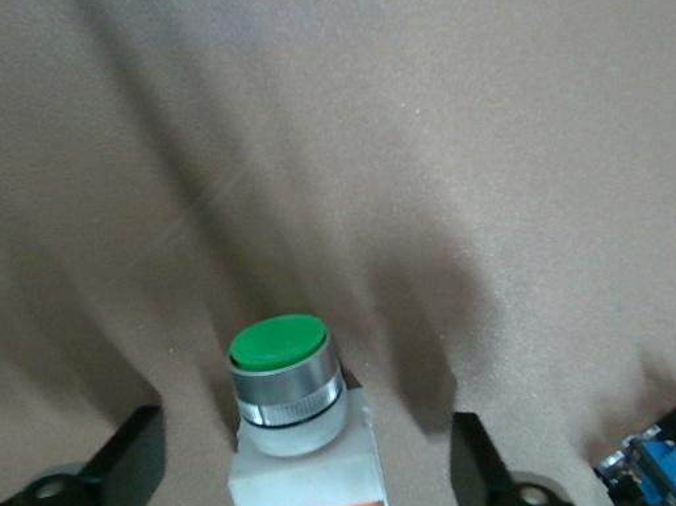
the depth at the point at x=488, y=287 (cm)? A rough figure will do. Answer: 14 cm
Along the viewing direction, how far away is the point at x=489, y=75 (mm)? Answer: 123 mm
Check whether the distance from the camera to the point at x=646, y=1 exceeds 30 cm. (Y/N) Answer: N
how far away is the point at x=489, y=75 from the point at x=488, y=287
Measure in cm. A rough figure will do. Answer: 6 cm
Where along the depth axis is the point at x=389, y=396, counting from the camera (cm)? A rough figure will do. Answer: 15 cm
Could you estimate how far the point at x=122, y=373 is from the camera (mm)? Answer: 143 mm
